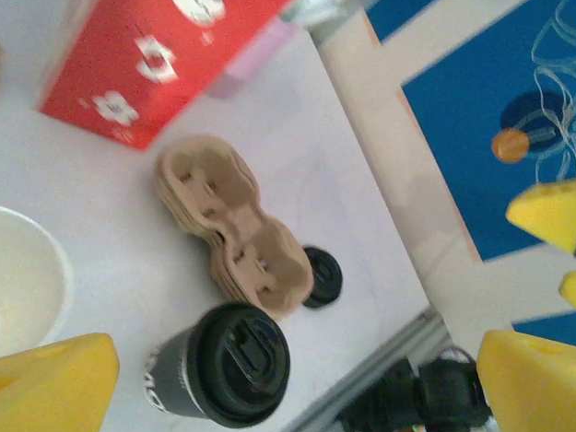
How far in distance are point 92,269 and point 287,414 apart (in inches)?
10.30

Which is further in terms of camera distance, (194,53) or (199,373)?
(194,53)

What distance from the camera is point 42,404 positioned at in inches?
2.71

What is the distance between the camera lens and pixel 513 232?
0.682m

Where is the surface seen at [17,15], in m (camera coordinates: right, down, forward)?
(-0.279, -0.207, 0.373)

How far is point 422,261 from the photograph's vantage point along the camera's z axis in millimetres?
799

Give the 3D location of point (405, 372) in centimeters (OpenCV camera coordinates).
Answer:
(18.7, 25.0, 57.3)

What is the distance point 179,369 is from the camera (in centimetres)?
25.0

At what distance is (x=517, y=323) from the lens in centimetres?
68.8

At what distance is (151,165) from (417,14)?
0.677 m

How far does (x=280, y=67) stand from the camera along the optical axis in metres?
0.714

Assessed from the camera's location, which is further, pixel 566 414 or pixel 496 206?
pixel 496 206

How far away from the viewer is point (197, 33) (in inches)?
11.34

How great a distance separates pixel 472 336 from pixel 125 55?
78.3cm

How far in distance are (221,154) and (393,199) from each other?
0.527 metres

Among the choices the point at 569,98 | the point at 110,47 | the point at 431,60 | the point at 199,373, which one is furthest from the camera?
the point at 431,60

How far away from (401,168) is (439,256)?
21.2 centimetres

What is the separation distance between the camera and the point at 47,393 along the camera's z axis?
0.070m

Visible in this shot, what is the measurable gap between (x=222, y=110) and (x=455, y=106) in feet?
1.599

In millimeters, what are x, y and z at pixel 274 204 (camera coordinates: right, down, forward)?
(-20, -18, 537)

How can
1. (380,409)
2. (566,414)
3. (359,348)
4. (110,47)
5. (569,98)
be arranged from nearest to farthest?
(566,414), (110,47), (380,409), (359,348), (569,98)

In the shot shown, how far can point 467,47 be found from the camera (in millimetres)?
713

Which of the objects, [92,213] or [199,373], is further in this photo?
[92,213]
